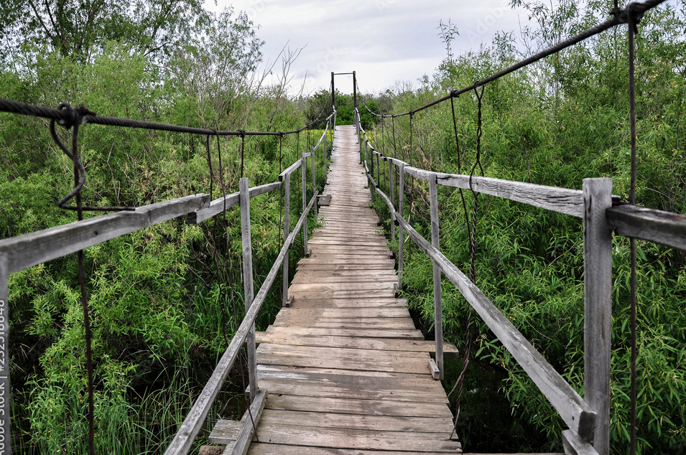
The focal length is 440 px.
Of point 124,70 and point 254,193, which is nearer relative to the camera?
point 254,193

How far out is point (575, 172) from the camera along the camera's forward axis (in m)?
3.22

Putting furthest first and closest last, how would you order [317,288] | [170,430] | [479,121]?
[317,288] → [170,430] → [479,121]

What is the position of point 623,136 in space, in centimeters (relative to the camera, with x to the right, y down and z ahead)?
(188, -61, 299)

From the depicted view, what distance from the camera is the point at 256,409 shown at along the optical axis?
2.19m

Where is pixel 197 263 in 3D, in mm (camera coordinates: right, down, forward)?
(-1646, 410, 4995)

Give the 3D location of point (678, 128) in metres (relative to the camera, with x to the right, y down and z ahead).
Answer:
(2.09, -0.62, 2.77)

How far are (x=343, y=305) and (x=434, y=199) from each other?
1577 millimetres

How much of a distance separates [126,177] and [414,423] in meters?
3.89

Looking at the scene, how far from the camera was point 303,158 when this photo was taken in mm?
5167

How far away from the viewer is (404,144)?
7340mm

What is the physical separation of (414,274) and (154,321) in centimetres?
222

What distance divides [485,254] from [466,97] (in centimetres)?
169

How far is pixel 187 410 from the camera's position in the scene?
141 inches

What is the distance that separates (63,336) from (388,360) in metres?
2.53

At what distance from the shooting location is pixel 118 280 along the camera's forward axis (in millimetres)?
3723

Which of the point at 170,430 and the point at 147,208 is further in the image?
the point at 170,430

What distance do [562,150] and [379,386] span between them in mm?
2201

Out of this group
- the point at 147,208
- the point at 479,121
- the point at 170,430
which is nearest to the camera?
the point at 147,208

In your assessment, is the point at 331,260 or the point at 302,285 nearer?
the point at 302,285

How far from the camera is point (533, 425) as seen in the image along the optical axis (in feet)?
10.6

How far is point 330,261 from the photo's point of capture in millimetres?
4942

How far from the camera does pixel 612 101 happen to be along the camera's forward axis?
3383mm
